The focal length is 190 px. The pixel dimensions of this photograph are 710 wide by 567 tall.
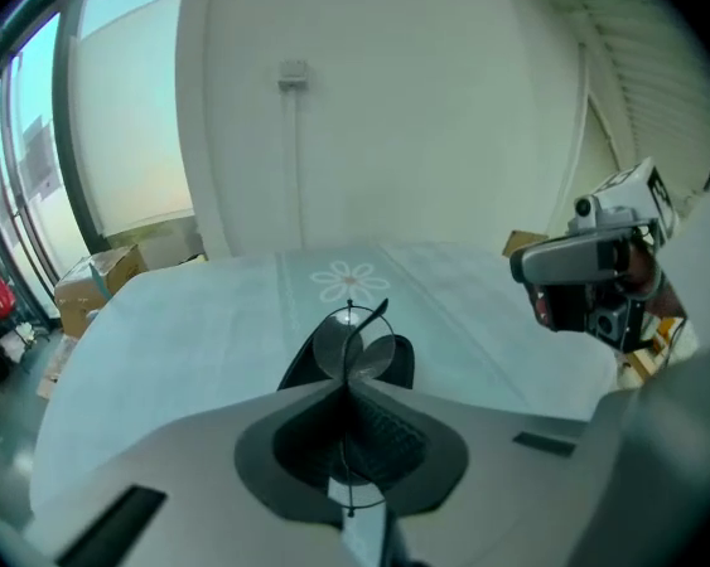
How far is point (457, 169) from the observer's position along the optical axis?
0.693 metres

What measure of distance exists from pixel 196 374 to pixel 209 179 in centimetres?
60.7

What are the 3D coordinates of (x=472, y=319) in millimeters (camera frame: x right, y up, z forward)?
(214, -64, 315)

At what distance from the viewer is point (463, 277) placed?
1.411 ft

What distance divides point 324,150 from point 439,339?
640 mm

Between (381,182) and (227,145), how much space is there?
1.778 ft

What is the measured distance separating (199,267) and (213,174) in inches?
13.56

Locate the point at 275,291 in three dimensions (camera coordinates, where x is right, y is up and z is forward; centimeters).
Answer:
(-14.9, -1.5, 33.9)

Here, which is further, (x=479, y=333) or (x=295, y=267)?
(x=295, y=267)

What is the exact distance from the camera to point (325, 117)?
1.615 feet

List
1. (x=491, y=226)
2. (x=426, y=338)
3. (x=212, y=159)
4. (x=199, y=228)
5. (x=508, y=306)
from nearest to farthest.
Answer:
1. (x=426, y=338)
2. (x=508, y=306)
3. (x=212, y=159)
4. (x=199, y=228)
5. (x=491, y=226)

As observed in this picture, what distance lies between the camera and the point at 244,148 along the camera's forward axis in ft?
1.556

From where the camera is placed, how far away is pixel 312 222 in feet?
2.267

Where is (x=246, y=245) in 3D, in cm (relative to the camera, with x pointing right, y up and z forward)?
(-41.5, 15.1, 66.2)

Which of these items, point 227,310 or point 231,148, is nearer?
point 227,310

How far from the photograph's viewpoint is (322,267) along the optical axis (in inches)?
16.41

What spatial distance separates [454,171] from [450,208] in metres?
0.164

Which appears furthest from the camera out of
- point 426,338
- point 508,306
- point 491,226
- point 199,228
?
point 491,226

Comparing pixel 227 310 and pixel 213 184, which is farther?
pixel 213 184

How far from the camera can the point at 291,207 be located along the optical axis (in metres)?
0.636

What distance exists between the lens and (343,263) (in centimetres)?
43.7

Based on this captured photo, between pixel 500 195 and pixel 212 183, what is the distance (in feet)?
4.186

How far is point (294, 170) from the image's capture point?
0.567 meters
